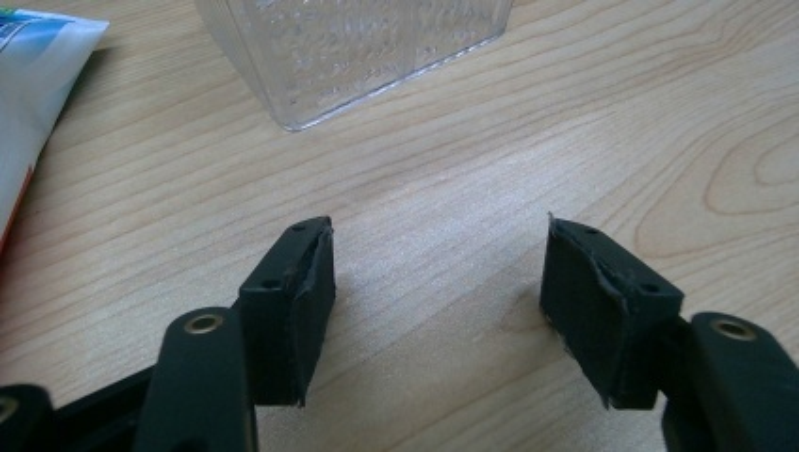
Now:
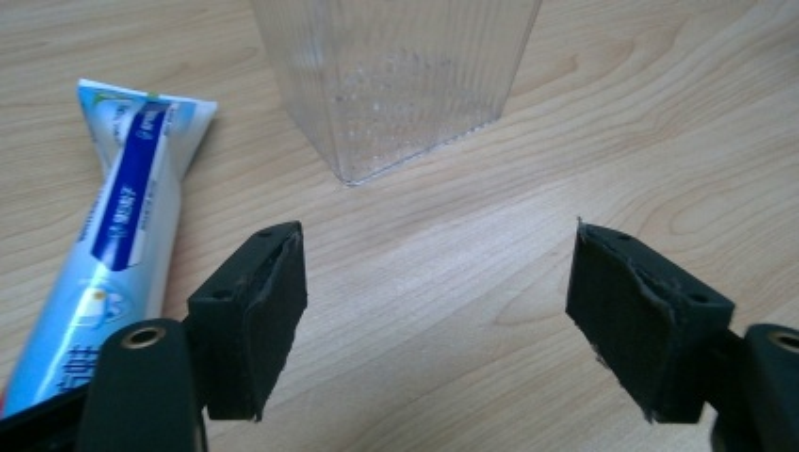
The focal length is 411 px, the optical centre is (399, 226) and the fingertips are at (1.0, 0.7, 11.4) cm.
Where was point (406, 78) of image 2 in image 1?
out of view
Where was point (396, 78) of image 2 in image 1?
out of view
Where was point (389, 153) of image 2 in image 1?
[346, 85]
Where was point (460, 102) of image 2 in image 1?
[445, 15]
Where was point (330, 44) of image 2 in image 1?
out of view
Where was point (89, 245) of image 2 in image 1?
out of view
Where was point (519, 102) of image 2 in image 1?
[529, 12]
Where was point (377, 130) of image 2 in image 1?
[329, 56]
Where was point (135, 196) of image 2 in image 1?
out of view
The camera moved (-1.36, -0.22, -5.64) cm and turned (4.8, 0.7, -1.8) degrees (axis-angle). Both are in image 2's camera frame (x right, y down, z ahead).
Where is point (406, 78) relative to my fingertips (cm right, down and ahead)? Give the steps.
Match in image 1: out of view, so can't triangulate
Depth ≈ 16.1 cm
Right of the camera = (x − centre x) × depth / focal length = (406 − 399) × 16.1 / 411 = 0.3 cm
Down from the camera = (y − centre y) × depth / focal length = (78 − 226) × 16.1 / 411 = -5.8 cm
Offset = (right, down, depth) − fingertips = (0.3, -5.8, 16.1) − (1.0, 0.7, 11.4) = (-0.7, -6.5, 4.7) cm
Would closing now pinch that exact spot? no
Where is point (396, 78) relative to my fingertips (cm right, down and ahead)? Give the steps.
Match in image 1: out of view, so can't triangulate
Depth ≈ 15.8 cm
Right of the camera = (x − centre x) × depth / focal length = (396 − 399) × 15.8 / 411 = -0.1 cm
Down from the camera = (y − centre y) × depth / focal length = (78 − 226) × 15.8 / 411 = -5.7 cm
Offset = (right, down, depth) − fingertips = (-0.1, -5.7, 15.8) − (1.0, 0.7, 11.4) = (-1.1, -6.4, 4.4) cm
Would closing now pinch that exact spot? no
